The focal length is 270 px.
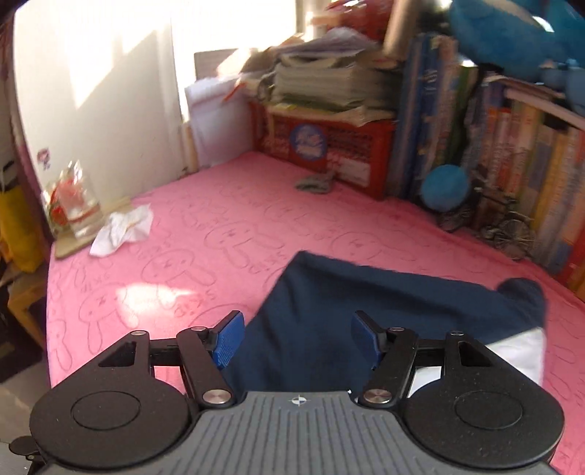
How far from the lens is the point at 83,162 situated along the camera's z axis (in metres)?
0.386

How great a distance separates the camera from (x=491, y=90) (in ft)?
0.852

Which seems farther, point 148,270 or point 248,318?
point 148,270

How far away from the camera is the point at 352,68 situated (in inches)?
12.64

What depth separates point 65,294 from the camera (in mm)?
278

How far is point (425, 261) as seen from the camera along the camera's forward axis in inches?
12.78

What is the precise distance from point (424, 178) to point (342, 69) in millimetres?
204

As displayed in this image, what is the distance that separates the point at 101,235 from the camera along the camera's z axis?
13.96 inches

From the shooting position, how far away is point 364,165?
44.2cm

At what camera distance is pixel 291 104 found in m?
0.411

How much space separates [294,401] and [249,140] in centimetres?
65.7

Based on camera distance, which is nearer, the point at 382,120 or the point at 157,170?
the point at 382,120

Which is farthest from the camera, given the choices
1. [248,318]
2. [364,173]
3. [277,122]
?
[277,122]

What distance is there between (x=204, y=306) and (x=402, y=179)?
35.0 cm

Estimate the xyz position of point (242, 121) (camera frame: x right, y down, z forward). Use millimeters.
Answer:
(-132, -310, 588)

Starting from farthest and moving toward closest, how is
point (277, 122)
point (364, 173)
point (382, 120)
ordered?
1. point (277, 122)
2. point (364, 173)
3. point (382, 120)

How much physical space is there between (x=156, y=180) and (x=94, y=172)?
0.144 metres

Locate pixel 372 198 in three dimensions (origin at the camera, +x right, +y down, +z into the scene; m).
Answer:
(0.124, -0.090, 0.442)

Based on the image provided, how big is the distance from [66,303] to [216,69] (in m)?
0.545

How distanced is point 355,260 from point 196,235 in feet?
0.728

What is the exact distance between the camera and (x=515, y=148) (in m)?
0.281

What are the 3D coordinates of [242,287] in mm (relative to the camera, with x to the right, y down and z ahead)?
(-62, 38, 296)

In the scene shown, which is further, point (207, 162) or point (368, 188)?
point (207, 162)
